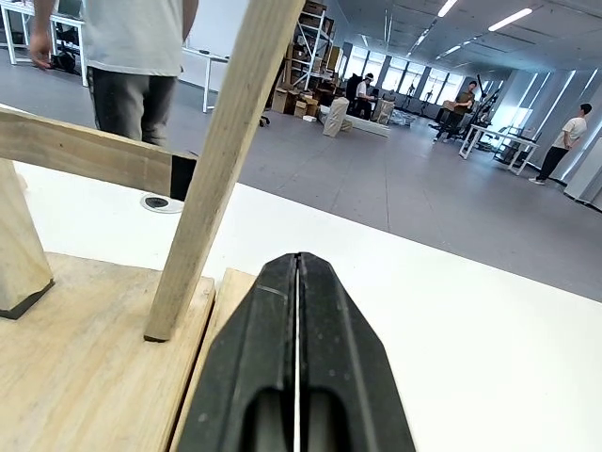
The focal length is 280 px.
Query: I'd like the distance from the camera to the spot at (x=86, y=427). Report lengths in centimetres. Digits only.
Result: 13.8
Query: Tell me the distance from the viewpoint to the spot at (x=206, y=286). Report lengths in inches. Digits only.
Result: 9.4
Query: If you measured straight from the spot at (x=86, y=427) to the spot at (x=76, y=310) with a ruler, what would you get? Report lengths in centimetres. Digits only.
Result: 7.8
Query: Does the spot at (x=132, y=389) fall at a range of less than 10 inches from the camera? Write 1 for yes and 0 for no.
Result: 1
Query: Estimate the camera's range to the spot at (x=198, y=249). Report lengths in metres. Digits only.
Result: 0.155
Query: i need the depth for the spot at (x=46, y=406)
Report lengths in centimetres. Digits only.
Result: 13.9
